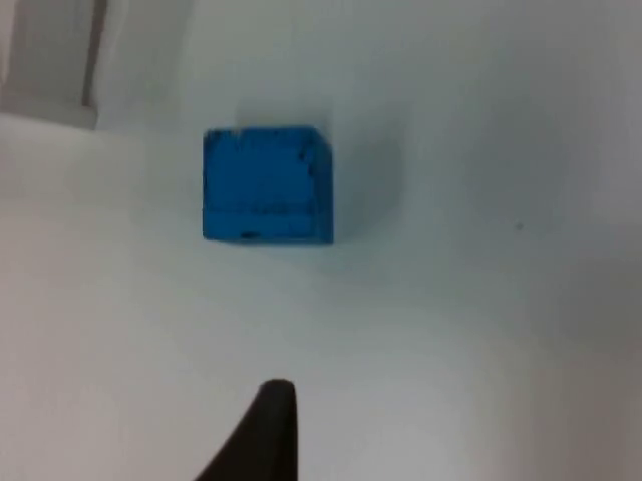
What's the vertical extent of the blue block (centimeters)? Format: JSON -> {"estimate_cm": 5.0}
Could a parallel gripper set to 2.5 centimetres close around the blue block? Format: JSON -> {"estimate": false}
